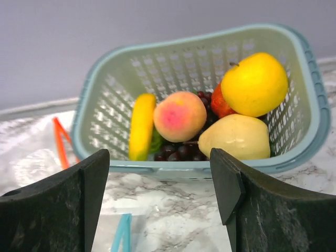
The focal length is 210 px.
the banana at pixel (141, 126) left or right of hand	left
forward fingertip travel left to the teal basket at pixel (105, 105) (cm)	15.6
side offset from the gripper to the teal basket at pixel (105, 105) (cm; positive means right)	-9.2
